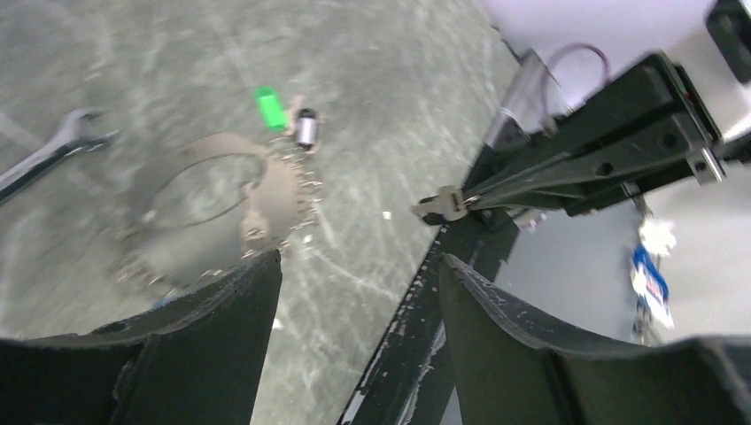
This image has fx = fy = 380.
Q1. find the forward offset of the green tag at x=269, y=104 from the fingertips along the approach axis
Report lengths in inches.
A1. about 10 inches

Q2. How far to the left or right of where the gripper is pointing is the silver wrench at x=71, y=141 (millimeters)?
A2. left: 228 millimeters

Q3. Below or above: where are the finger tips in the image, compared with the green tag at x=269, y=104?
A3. below

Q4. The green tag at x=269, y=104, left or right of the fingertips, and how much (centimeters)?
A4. left: 10 centimeters

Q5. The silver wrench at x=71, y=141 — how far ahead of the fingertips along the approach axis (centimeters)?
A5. about 14 centimeters

